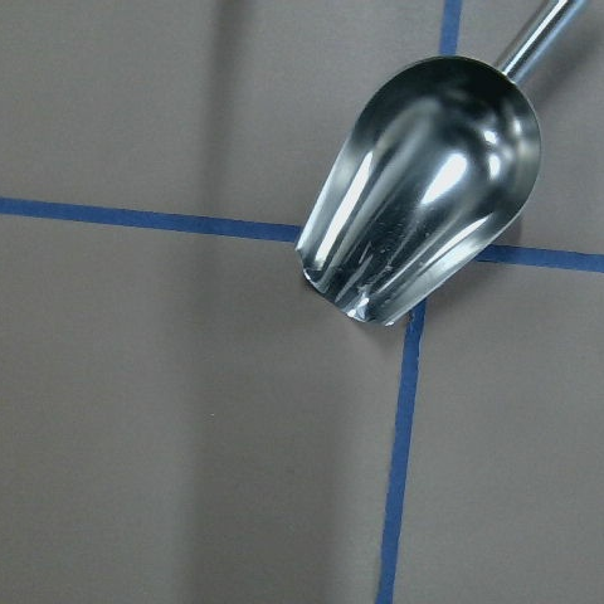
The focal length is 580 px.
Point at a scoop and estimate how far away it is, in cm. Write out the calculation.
Pixel: (434, 170)
Edge pixels: (368, 103), (529, 193)
Span in the image = sqrt((529 - 368)^2 + (193 - 103)^2) = 184 px
Actual span: about 9.5 cm
Depth = focal length * actual span / span in the image = 580 * 9.5 / 184 = 29.9 cm
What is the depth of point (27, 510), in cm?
35.4
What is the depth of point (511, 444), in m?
0.332
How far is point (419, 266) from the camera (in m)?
0.314
